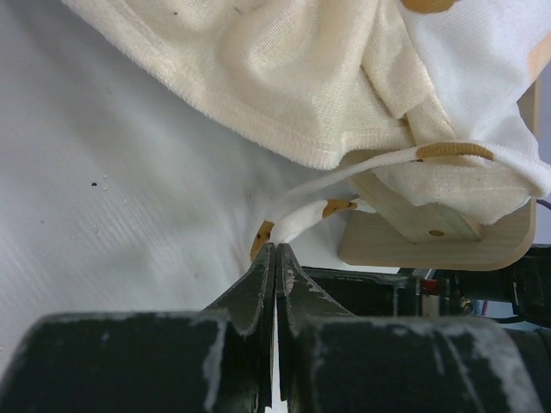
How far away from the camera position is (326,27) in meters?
0.119

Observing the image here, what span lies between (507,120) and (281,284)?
0.533 ft

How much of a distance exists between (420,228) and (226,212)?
137 mm

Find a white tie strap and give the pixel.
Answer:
(341,175)

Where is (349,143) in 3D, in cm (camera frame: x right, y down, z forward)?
(3.2, -2.9, 15.7)

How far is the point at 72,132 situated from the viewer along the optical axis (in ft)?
0.584

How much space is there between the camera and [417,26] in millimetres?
135

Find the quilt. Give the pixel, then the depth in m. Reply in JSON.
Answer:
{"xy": [284, 77], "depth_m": 0.119}

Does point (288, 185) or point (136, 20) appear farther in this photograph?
point (288, 185)

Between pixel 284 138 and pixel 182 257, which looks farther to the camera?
pixel 182 257

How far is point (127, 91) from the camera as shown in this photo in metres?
0.199

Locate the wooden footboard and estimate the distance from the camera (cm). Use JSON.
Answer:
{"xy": [439, 237], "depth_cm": 23.8}

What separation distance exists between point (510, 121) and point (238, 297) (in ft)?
0.586

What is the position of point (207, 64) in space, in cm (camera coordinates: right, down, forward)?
(-2.7, -5.2, 12.3)

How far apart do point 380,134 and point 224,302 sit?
4.48 inches

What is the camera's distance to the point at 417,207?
0.695 feet

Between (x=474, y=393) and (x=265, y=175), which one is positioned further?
(x=265, y=175)

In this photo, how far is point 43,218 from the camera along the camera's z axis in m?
0.166

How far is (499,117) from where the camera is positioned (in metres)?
0.153

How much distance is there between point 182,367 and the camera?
0.030 m
